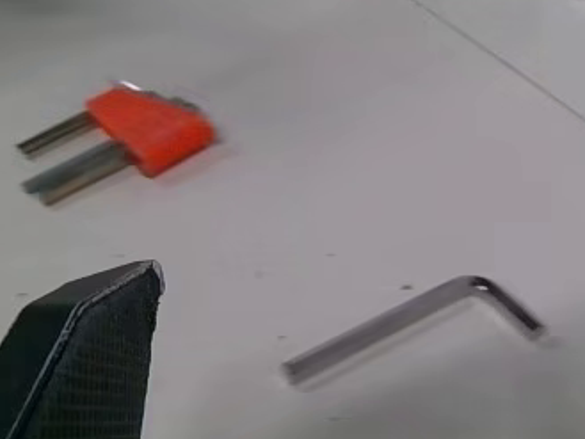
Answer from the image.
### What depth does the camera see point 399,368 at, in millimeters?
181 millimeters

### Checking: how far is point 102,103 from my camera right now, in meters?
0.260 meters

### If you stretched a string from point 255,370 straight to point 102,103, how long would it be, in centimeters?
13.0 centimeters

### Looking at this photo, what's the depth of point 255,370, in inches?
7.0 inches

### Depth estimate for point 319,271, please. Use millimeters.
207 millimeters

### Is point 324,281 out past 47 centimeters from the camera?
no

